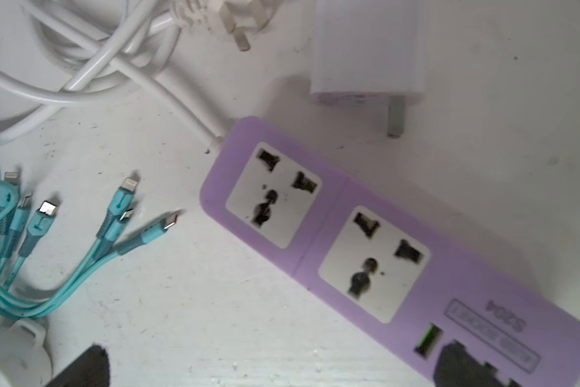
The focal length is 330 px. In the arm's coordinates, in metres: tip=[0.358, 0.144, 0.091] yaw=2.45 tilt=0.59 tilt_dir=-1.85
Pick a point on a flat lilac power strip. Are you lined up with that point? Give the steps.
Flat lilac power strip: pixel (381, 259)
Where the gripper would land: (311, 287)
Error right in the image ≈ 0.033 m
Error up in the image ≈ 0.020 m
Image right, in the arm's axes = (cos(yaw), sin(yaw)) = (cos(2.45), sin(2.45)) = (-0.770, 0.638)
Image up, in the arm's axes = (-sin(yaw), cos(yaw)) = (-0.638, -0.770)
Move = error right · image right + error up · image up = 0.033 · (-0.770, 0.638) + 0.020 · (-0.638, -0.770) = (-0.038, 0.006) m
New position = tip + move = (0.358, 0.144) + (-0.038, 0.006) = (0.320, 0.150) m
Length of the move = √((-0.038)² + 0.006²) = 0.038 m
Lined up (within 0.02 m)? 0.038 ≥ 0.02, so no
